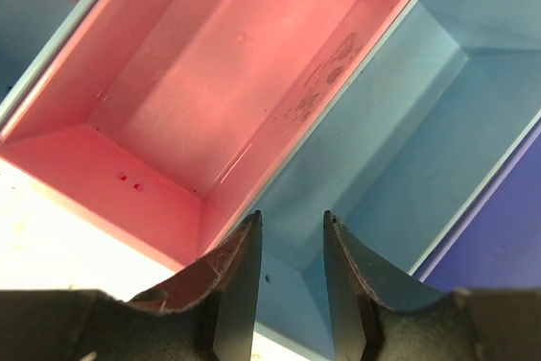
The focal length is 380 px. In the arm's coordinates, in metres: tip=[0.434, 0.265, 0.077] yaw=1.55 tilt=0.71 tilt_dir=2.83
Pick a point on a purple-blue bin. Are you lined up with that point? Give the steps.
Purple-blue bin: pixel (534, 226)
Going straight down, the gripper lands at: (266, 188)
Offset right in the picture ≈ 0.141 m
Offset up in the picture ≈ -0.021 m
Picture right, in the arm's axes = (cos(yaw), sin(yaw)) = (cos(1.55), sin(1.55)) = (0.021, 1.000)
Picture up, in the arm's axes = (-sin(yaw), cos(yaw)) = (-1.000, 0.021)
Move = offset right · picture right + offset up · picture up = 0.141 · (0.021, 1.000) + (-0.021) · (-1.000, 0.021) = (0.024, 0.141) m
Target = tip + move = (0.434, 0.265) + (0.024, 0.141) = (0.458, 0.406) m
Length of the move = √(0.024² + 0.141²) = 0.143 m
Lined up (within 0.02 m)? 0.143 ≥ 0.02, so no
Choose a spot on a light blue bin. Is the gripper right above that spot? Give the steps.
Light blue bin: pixel (466, 72)
Going straight down, the gripper lands at: (266, 188)
Offset right in the picture ≈ 0.112 m
Offset up in the picture ≈ 0.061 m
Picture right, in the arm's axes = (cos(yaw), sin(yaw)) = (cos(1.55), sin(1.55)) = (0.021, 1.000)
Picture up, in the arm's axes = (-sin(yaw), cos(yaw)) = (-1.000, 0.021)
Move = offset right · picture right + offset up · picture up = 0.112 · (0.021, 1.000) + 0.061 · (-1.000, 0.021) = (-0.059, 0.113) m
Target = tip + move = (0.434, 0.265) + (-0.059, 0.113) = (0.375, 0.378) m
Length of the move = √((-0.059)² + 0.113²) = 0.127 m
Lined up (within 0.02 m)? 0.127 ≥ 0.02, so no
